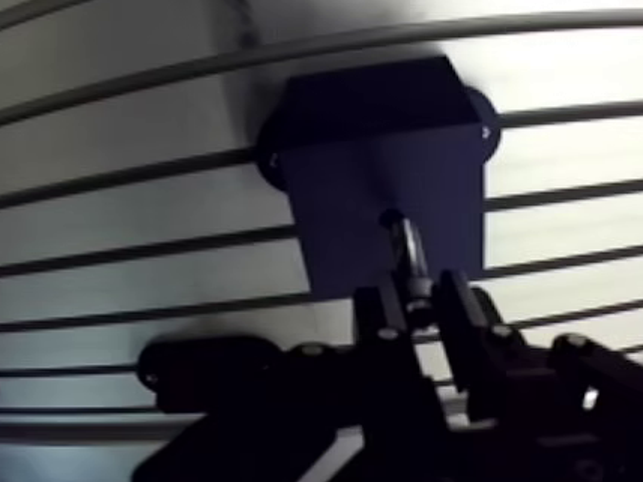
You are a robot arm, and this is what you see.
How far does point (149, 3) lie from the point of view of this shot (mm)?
234 mm
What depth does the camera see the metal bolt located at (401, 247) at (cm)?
19.7 cm
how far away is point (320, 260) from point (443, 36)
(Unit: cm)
11.7 cm
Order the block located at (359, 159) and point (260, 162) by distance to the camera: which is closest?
the block located at (359, 159)
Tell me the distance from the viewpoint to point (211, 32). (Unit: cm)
24.3 cm
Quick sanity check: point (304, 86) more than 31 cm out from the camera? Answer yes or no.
no
